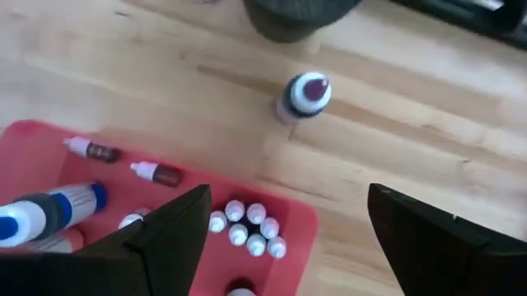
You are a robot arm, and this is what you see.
If the blue-capped bottle at x=41, y=214 and the purple bottle at x=302, y=101 swapped places, which way would the blue-capped bottle at x=41, y=214 have to move across the image, right or left?
Right.
Looking from the camera, where would a wedge on the purple bottle at x=302, y=101 stop it from drifting sideways into the blue-capped bottle at x=41, y=214, right or left?
Left.
